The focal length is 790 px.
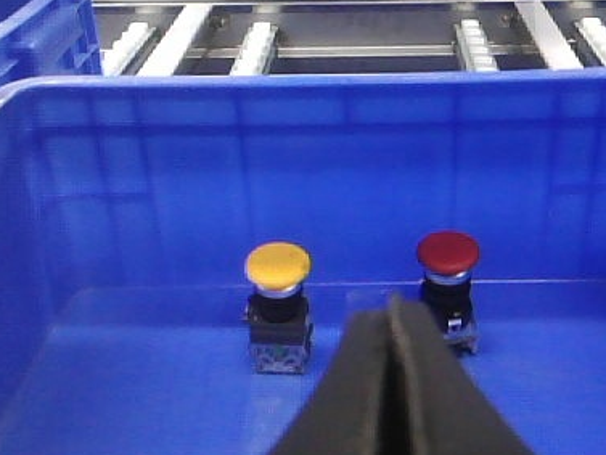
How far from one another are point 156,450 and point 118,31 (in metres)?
0.830

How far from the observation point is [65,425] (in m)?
0.484

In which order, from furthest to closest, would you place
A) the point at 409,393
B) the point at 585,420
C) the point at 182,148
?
the point at 182,148 > the point at 585,420 > the point at 409,393

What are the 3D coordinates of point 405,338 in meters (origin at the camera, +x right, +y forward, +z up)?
(0.013, 0.102, -0.014)

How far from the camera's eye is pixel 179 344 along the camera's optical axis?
536 millimetres

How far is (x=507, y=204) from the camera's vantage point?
527mm

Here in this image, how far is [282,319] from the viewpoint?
0.482m

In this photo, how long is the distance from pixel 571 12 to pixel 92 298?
826 mm

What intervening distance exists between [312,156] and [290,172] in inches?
0.76

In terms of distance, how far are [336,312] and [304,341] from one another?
0.065 m

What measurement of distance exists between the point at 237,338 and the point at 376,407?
45.6cm

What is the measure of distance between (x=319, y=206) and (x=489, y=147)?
4.78 inches

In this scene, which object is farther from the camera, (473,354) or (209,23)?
(209,23)

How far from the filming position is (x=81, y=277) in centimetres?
58.1

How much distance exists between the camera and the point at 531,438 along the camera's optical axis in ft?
1.472

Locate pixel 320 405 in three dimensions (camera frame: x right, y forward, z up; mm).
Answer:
(2, 89, -19)

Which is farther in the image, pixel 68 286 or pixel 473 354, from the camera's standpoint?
pixel 68 286

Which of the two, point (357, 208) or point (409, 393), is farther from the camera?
point (357, 208)

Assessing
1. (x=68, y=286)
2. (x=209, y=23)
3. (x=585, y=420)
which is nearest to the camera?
(x=585, y=420)

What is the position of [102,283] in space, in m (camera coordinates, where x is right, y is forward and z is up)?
(-0.141, 0.586, -0.039)

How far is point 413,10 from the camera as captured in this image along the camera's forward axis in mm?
1136

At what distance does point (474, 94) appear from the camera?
1.595 feet

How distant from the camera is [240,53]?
1.054 metres
